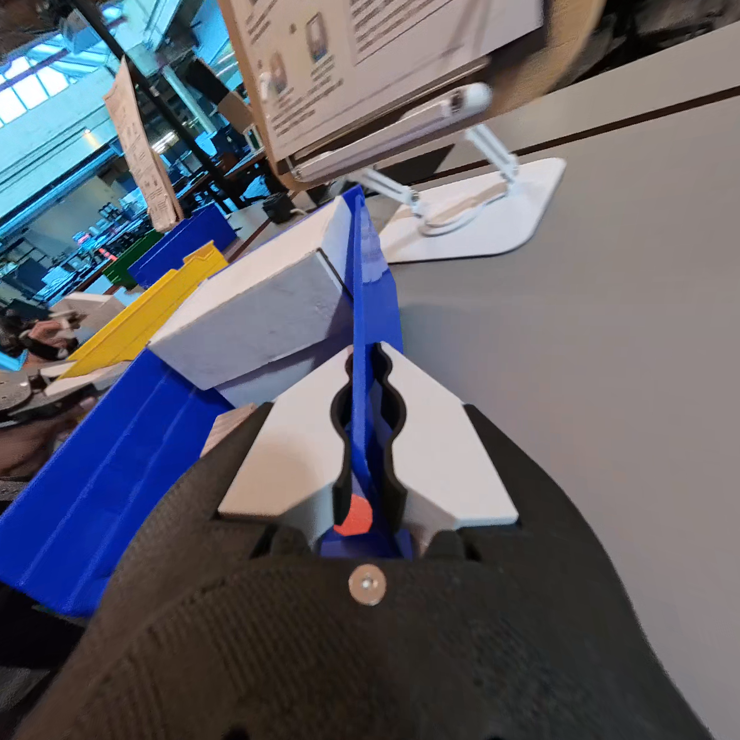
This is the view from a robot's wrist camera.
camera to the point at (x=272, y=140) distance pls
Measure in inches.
13.9 in

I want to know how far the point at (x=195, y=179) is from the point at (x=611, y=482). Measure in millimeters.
4596 mm

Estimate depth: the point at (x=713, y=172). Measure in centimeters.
24.8 cm

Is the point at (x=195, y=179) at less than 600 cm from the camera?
yes

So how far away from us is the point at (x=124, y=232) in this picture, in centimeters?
499.0 cm

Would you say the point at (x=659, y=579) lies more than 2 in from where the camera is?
yes

